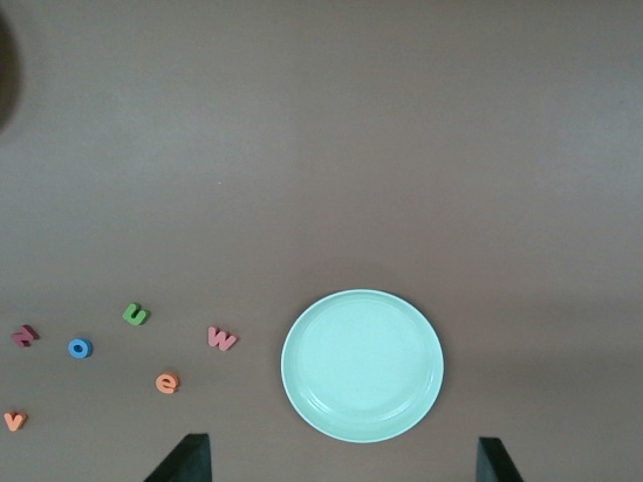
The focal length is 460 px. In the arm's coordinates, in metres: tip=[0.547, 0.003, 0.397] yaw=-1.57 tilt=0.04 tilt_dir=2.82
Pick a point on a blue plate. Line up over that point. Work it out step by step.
Blue plate: at (363, 367)
Spot straight below the gripper: (369, 281)
Error right in the image ≈ -0.009 m
Error up in the image ≈ -0.111 m
Image right, in the arm's axes = (cos(yaw), sin(yaw)) = (cos(-1.57), sin(-1.57)) = (0.001, -1.000)
Image up, in the arm's axes = (-sin(yaw), cos(yaw)) = (1.000, 0.001)
Move = error right × image right + error up × image up = -0.009 × (0.001, -1.000) + (-0.111) × (1.000, 0.001) = (-0.111, 0.009) m
Goal = tip + move = (0.547, 0.003) + (-0.111, 0.009) = (0.436, 0.012) m
Length of the move = √((-0.111)² + 0.009²) = 0.111 m
Lined up before moving (within 0.02 m)? 0.111 ≥ 0.02, so no
